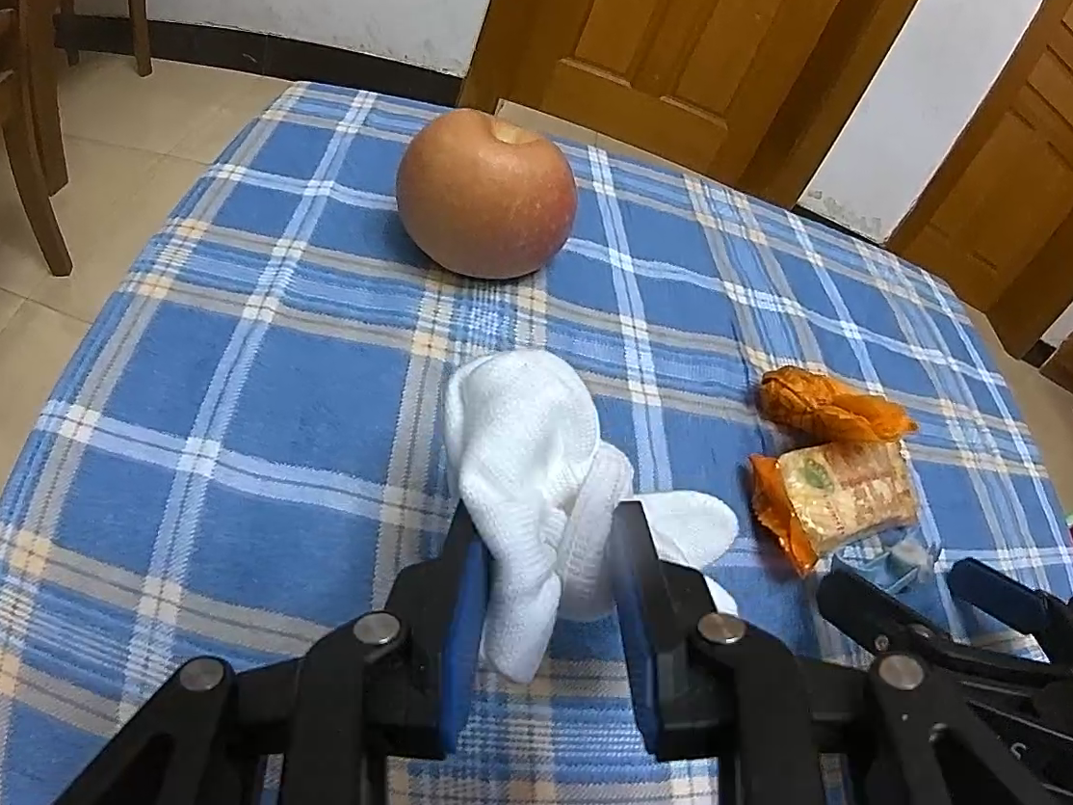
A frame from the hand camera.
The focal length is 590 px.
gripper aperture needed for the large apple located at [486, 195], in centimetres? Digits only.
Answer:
7.6
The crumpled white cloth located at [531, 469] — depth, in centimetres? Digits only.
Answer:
11.6
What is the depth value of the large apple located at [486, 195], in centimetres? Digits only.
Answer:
21.4
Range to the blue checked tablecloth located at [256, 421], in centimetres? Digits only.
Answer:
17.4
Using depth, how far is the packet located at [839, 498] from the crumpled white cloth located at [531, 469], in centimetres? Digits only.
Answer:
14.6
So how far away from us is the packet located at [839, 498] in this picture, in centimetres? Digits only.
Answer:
20.4
